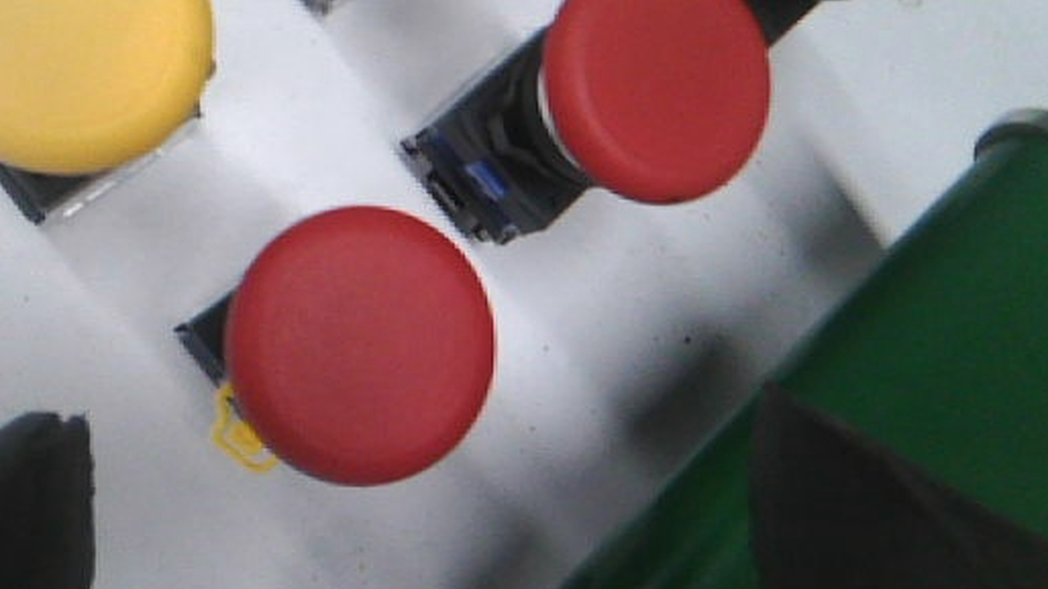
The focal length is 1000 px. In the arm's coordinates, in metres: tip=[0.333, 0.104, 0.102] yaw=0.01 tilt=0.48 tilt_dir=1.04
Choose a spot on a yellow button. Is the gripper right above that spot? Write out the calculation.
Yellow button: pixel (58, 17)
Going straight down, the gripper lands at: (371, 495)
Error right in the picture ≈ -0.044 m
Error up in the picture ≈ 0.061 m
Picture right, in the arm's axes = (cos(yaw), sin(yaw)) = (cos(0.01), sin(0.01)) = (1.000, 0.010)
Picture up, in the arm's axes = (-sin(yaw), cos(yaw)) = (-0.010, 1.000)
Move = error right × picture right + error up × picture up = -0.044 × (1.000, 0.010) + 0.061 × (-0.010, 1.000) = (-0.045, 0.061) m
Goal = tip + move = (0.333, 0.104) + (-0.045, 0.061) = (0.288, 0.165) m
Distance to move = √((-0.045)² + 0.061²) = 0.076 m
Lined up (within 0.02 m)? 0.076 ≥ 0.02, so no
